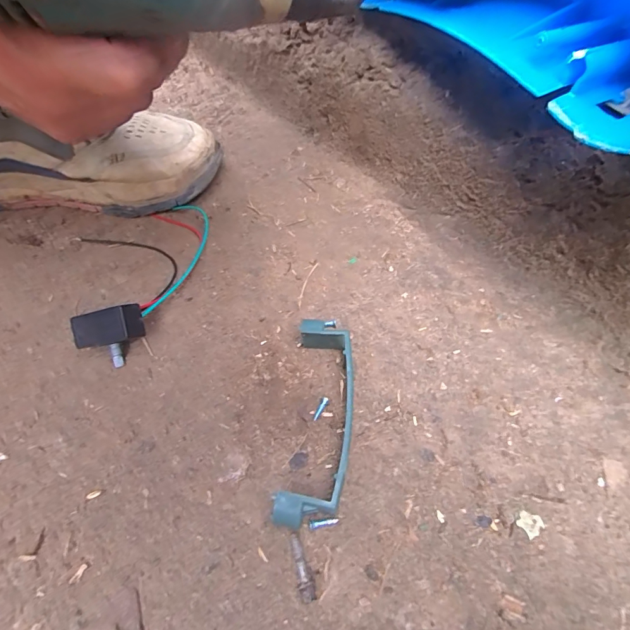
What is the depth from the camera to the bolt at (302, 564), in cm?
19.5
